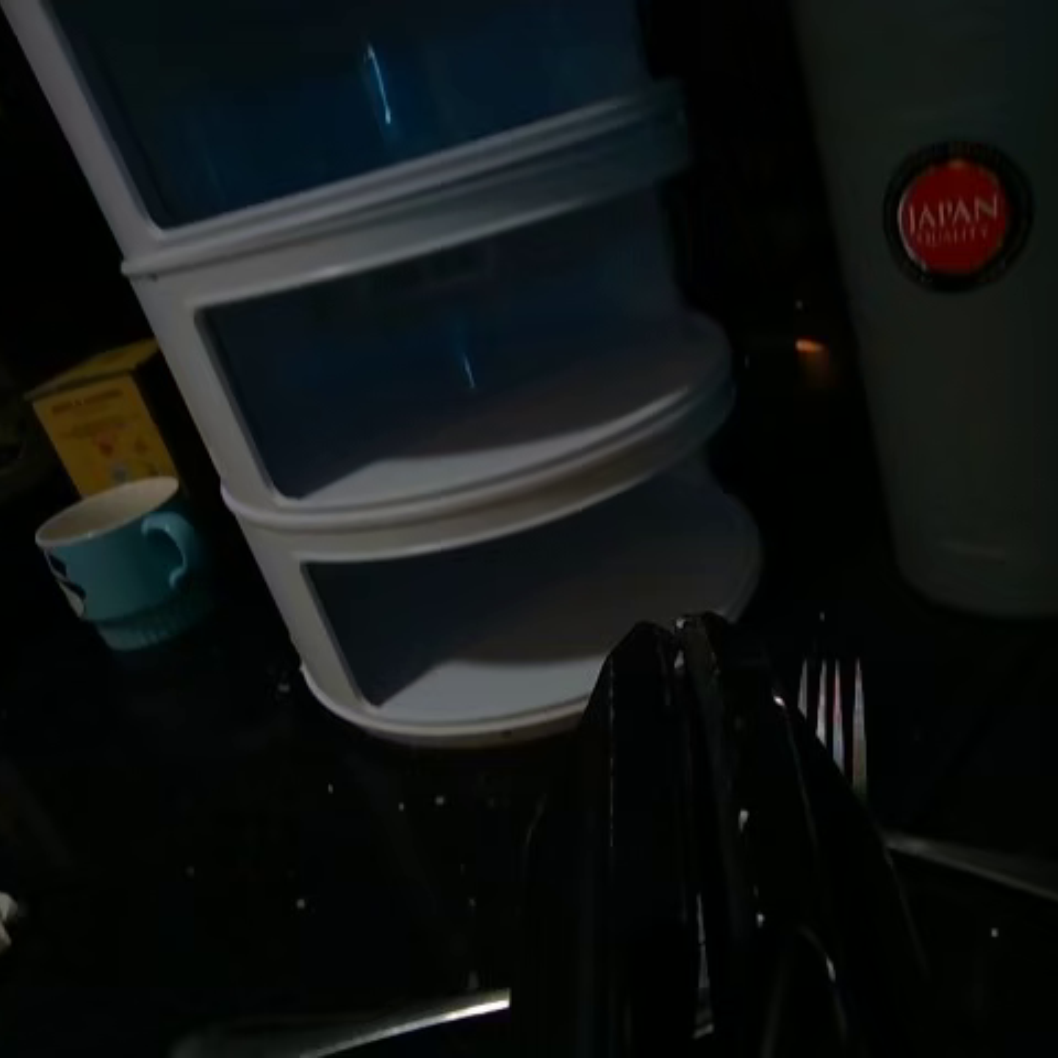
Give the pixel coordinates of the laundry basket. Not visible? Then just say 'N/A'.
N/A
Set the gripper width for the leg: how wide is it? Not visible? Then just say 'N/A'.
N/A
